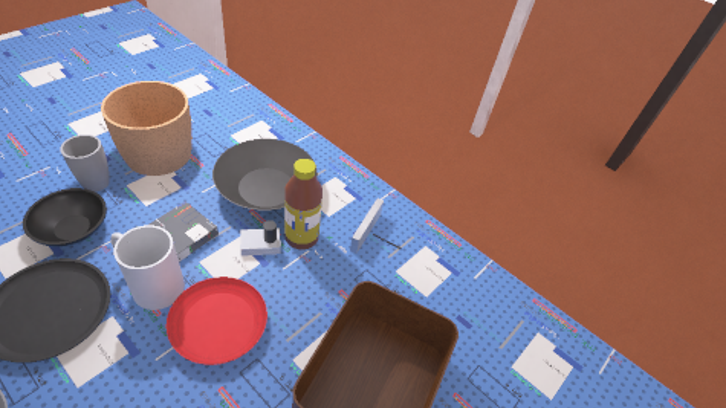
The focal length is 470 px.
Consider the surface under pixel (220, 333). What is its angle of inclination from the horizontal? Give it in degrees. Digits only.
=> 0
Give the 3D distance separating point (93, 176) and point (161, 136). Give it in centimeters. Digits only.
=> 13
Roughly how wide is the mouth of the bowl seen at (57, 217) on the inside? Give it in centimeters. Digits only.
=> 11
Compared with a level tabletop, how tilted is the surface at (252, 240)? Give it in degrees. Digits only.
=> 2
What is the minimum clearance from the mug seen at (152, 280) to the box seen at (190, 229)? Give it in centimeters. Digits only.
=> 1
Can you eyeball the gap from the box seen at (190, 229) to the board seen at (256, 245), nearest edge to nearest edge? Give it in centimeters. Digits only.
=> 4
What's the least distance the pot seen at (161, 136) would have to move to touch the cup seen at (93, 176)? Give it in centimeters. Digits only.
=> 2
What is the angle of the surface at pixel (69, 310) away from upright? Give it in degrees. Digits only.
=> 90
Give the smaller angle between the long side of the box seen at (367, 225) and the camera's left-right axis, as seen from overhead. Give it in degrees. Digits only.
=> 65
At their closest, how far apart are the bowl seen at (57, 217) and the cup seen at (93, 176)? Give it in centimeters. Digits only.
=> 2
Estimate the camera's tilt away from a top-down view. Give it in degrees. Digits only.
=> 44
